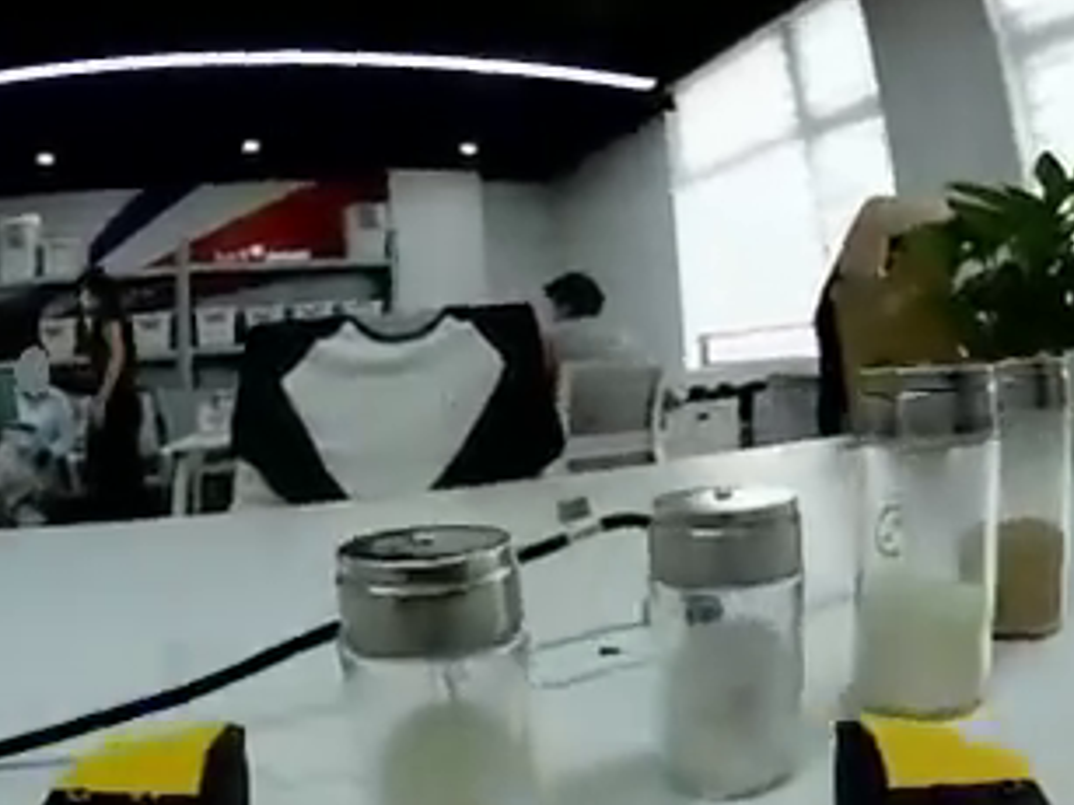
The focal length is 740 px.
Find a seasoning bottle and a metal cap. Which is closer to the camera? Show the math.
Seasoning bottle: at (722, 544), depth ≈ 18.9 cm
Metal cap: at (428, 589), depth ≈ 15.3 cm
Depths: 15.3 < 18.9
Closer to the camera: metal cap
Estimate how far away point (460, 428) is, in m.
1.002
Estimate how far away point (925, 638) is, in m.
0.212
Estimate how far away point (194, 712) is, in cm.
25.9
